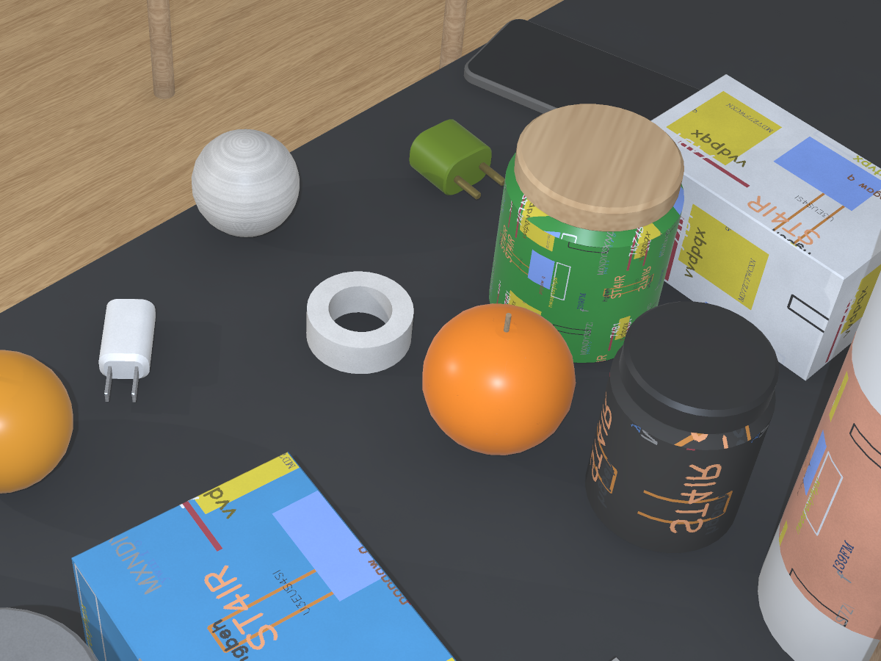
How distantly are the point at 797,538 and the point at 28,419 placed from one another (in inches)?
12.97

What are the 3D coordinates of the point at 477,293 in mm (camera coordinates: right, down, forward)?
(20, -20, 797)

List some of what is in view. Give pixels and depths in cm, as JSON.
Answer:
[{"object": "plug", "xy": [127, 341], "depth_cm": 73.0}, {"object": "jar", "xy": [588, 223], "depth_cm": 69.8}]

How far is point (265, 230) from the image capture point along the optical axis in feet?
2.610

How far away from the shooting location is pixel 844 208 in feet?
2.472

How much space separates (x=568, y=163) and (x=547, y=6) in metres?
1.577

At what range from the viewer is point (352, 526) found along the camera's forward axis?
2.257ft

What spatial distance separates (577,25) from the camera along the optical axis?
97.3 cm

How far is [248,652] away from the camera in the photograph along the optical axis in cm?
56.4

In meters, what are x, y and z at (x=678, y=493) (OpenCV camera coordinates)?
(0.102, 0.070, 0.653)

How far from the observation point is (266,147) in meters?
0.782

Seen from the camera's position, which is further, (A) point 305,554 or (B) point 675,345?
(B) point 675,345

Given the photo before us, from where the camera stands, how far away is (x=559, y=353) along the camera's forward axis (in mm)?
693

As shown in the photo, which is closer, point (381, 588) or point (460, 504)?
point (381, 588)

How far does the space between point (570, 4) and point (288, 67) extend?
1146mm

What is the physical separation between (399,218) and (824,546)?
0.323 metres

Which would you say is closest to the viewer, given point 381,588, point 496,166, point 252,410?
point 381,588

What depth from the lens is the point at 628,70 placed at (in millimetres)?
929
